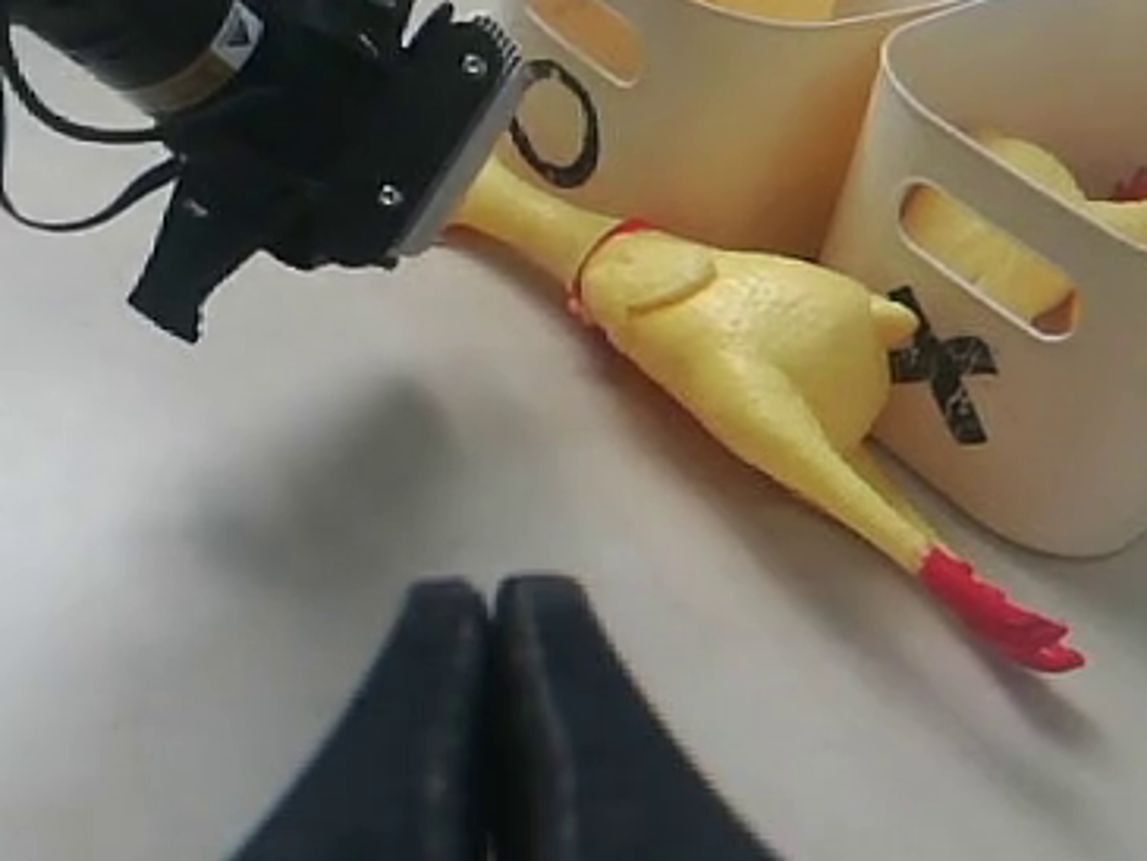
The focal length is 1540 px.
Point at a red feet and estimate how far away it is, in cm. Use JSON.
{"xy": [1032, 639], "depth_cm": 49.2}
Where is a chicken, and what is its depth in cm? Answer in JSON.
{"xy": [771, 344], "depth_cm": 54.1}
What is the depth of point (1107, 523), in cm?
56.9
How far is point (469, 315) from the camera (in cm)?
63.8
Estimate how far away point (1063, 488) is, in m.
0.559
